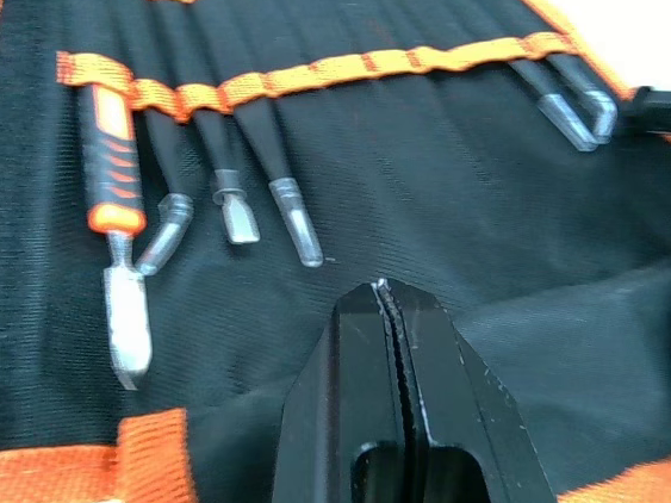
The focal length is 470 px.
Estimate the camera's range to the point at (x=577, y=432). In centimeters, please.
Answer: Roughly 9.4 cm.
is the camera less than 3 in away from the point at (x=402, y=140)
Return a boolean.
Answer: False
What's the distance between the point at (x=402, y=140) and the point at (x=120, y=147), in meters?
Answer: Roughly 0.077 m.
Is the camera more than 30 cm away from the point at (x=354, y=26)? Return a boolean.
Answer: False
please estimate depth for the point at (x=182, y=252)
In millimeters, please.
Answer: Roughly 111 mm.
